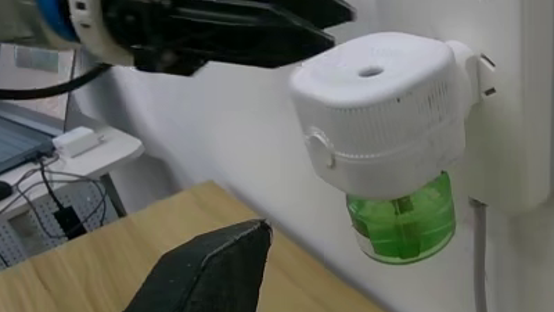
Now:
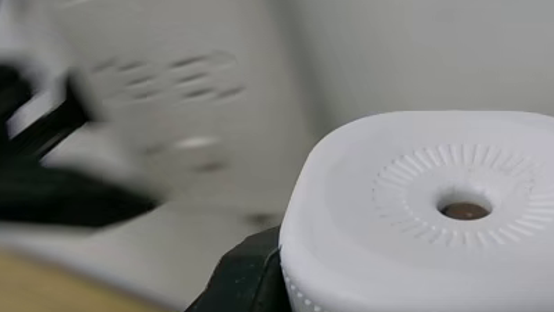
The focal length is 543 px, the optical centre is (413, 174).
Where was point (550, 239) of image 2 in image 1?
moved
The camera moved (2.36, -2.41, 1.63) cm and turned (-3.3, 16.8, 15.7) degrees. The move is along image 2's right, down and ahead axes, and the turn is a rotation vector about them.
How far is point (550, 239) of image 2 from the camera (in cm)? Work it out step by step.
In image 1: it moved, so can't triangulate
Depth by eye ≈ 7.3 cm
